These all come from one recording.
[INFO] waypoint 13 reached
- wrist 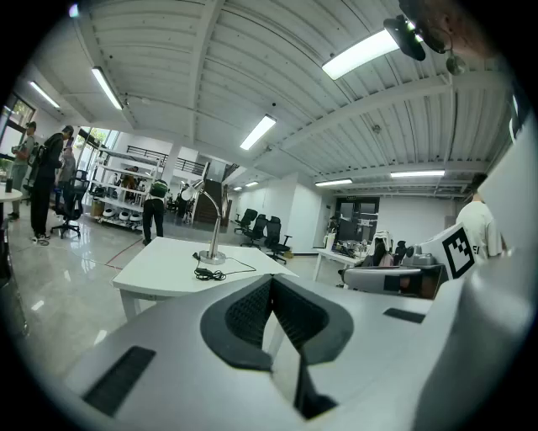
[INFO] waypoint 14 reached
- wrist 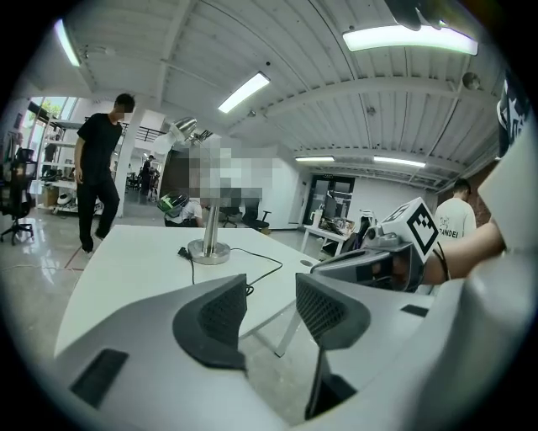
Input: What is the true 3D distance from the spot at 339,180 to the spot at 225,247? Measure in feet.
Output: 17.1ft
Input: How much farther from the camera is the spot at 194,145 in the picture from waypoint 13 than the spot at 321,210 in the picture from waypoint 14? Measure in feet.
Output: 4.5ft
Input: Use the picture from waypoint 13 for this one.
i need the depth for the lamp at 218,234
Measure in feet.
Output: 2.2ft
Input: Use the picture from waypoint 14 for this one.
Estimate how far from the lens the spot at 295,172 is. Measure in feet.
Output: 14.9ft
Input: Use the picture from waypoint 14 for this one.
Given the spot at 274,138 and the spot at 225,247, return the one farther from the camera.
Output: the spot at 274,138
